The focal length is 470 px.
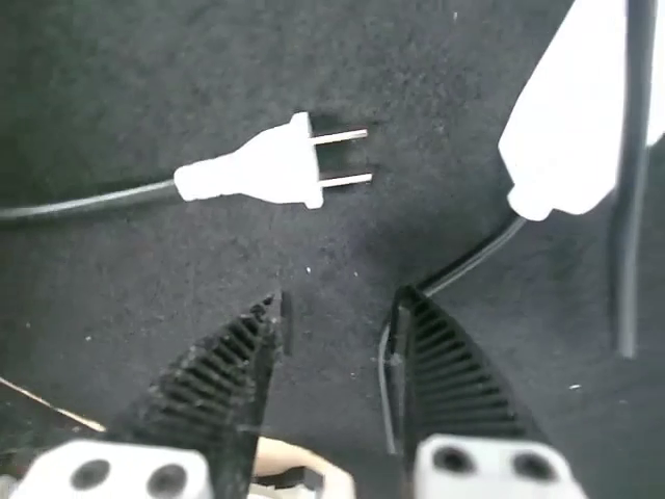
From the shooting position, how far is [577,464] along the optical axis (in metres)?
0.199

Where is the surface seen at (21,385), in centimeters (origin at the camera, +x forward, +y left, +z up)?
(19.6, 12.7, -5.9)

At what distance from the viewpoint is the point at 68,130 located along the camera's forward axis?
135 mm

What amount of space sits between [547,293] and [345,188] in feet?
0.247

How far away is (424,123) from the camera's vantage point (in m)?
0.127

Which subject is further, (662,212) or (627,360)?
(627,360)

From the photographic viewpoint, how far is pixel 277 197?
13.4 cm

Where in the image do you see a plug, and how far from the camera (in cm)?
[260, 171], 13.0 cm

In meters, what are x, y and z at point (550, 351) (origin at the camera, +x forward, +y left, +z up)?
(0.167, -0.079, -0.039)

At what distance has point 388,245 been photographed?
14.9 centimetres

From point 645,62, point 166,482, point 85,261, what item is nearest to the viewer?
point 166,482

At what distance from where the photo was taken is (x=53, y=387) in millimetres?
195

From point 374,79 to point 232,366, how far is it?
0.258ft

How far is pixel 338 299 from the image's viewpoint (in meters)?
0.161

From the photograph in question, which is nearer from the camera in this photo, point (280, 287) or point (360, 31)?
point (360, 31)

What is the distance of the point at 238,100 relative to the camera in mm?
127

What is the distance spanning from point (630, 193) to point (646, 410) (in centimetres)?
9.7

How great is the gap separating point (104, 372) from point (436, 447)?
0.509 feet
